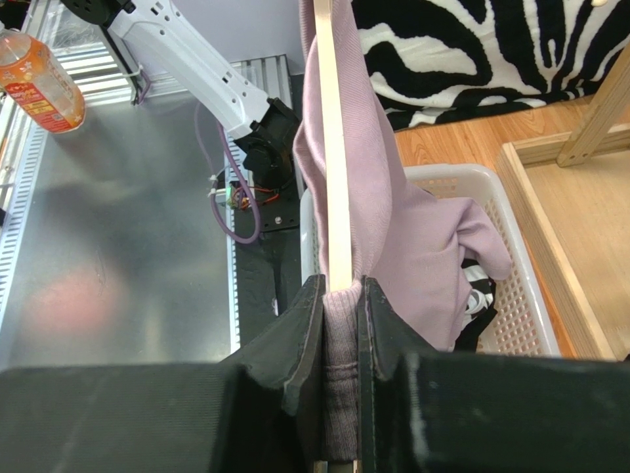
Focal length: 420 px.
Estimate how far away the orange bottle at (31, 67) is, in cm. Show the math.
Physical size ≈ 9.8 cm
Edge pixels: (6, 91), (50, 51)
Apparent size = √((50 - 6)² + (91 - 51)²) = 59 px
Distance = focal length · physical size / apparent size = 420 · 9.8 / 59 = 69.8 cm
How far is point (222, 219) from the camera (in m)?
0.67
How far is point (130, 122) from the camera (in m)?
0.80
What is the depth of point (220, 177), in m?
0.72
